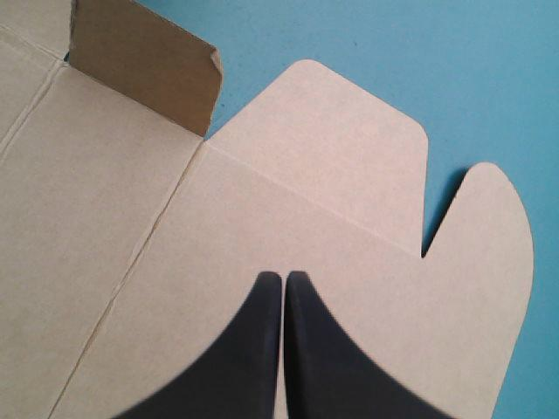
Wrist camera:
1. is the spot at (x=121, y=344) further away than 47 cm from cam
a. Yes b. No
b
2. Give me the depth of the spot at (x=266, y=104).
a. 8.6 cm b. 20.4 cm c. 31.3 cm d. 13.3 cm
c
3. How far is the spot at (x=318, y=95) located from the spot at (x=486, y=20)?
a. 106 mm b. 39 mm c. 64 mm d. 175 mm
d
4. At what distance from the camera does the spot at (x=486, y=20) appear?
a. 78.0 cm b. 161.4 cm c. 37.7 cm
c
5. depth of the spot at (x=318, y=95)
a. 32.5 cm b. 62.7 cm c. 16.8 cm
a
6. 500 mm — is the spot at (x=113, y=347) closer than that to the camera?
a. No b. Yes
b
